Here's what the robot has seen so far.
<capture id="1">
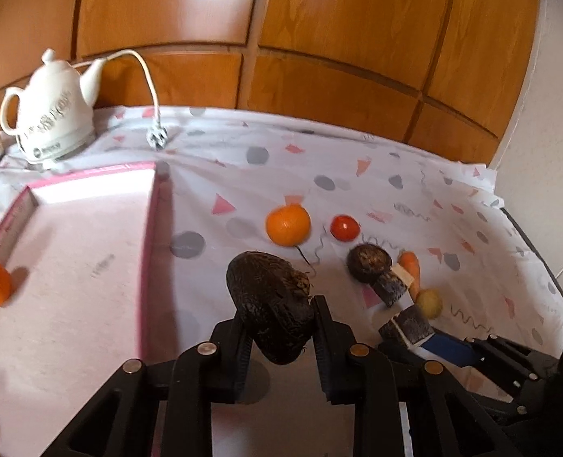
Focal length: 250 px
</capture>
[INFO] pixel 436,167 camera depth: 20.3 inches
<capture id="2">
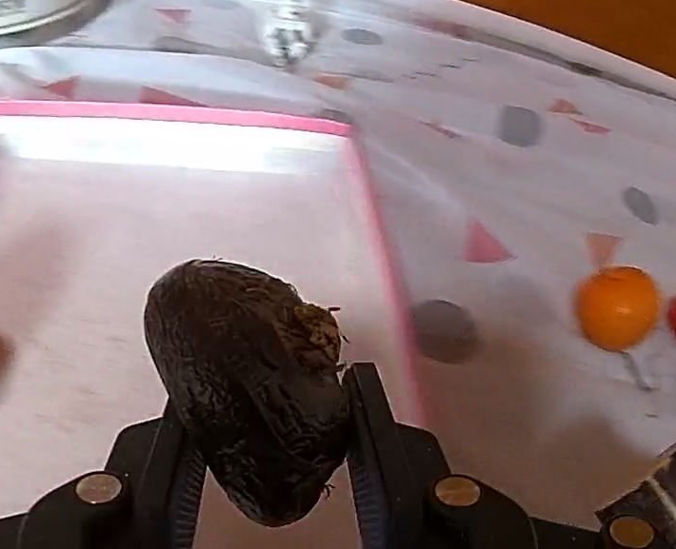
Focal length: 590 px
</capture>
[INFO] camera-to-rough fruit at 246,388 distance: 3.5 inches
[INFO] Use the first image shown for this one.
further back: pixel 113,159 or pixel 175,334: Pixel 113,159
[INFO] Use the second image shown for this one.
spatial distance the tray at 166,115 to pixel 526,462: 8.2 inches
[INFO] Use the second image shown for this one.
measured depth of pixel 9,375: 6.8 inches
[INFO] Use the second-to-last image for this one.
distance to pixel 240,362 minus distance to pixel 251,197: -7.5 inches
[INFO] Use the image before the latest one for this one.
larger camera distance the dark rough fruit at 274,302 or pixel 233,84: Pixel 233,84
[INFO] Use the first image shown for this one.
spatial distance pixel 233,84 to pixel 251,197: 11.1 inches
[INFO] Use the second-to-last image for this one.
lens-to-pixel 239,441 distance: 3.9 inches
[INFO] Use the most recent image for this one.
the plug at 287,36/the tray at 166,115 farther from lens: The plug
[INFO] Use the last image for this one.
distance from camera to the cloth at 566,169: 13.8 inches
